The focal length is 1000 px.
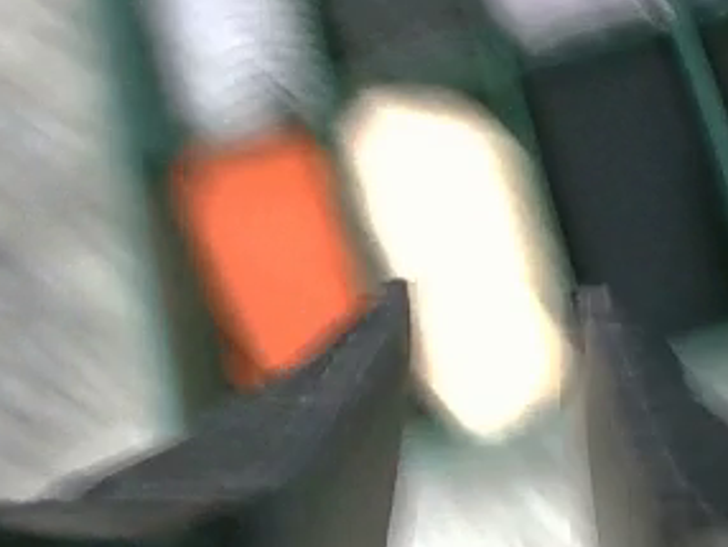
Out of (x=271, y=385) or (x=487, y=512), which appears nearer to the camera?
(x=271, y=385)

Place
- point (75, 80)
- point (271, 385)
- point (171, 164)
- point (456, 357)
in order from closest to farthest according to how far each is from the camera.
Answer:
point (271, 385)
point (456, 357)
point (171, 164)
point (75, 80)

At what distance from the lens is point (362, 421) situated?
0.326ft

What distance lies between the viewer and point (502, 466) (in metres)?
0.361

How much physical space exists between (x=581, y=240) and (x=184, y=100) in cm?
14.5

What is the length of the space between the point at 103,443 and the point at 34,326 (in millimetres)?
55

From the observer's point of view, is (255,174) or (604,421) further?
(255,174)

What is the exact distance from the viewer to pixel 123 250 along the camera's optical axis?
41.0cm

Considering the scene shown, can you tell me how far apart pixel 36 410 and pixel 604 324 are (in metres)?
0.326

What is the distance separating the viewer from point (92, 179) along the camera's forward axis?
419mm

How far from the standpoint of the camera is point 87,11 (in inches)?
17.06

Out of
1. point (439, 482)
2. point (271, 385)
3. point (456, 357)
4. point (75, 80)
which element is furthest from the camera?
point (75, 80)

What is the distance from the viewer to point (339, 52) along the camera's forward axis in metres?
0.342

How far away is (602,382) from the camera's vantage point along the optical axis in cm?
10.3

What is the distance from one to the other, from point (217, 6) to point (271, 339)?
0.118 m

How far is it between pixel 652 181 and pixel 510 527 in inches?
5.29

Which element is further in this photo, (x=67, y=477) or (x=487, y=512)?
(x=67, y=477)

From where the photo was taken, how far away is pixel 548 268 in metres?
0.319

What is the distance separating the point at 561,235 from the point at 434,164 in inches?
1.89

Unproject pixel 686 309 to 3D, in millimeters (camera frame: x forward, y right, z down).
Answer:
(298, 98, 11)

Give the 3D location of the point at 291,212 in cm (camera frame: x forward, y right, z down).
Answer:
(32.7, -2.2, -2.0)

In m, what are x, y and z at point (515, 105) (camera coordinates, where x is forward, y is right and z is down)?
(0.318, 0.049, -0.054)

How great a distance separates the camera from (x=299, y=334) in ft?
1.062
